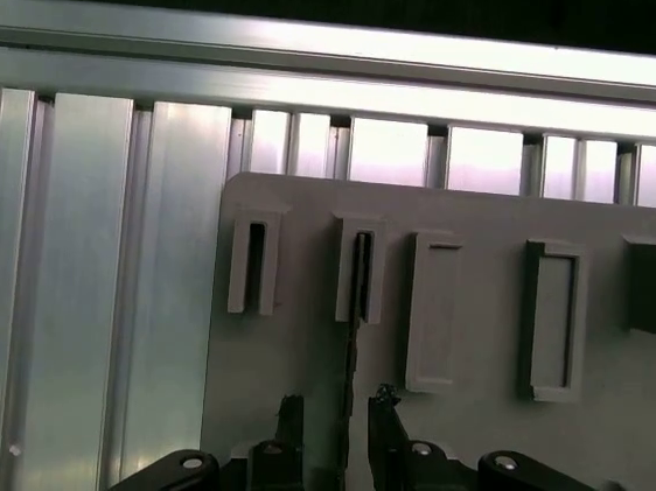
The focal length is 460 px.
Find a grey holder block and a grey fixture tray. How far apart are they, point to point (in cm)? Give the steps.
Grey holder block: at (553, 318), depth: about 17.0 cm
Grey fixture tray: at (504, 304), depth: about 17.9 cm
Gap across the image: about 1.5 cm
Depth gap = 17.9 - 17.0 = 0.9 cm
Total distance = sqrt(gap across the image^2 + depth gap^2) = sqrt(1.5^2 + 0.9^2) = 1.7 cm
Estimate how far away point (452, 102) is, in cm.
18.6
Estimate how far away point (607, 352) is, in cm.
18.0
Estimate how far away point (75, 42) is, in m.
0.182
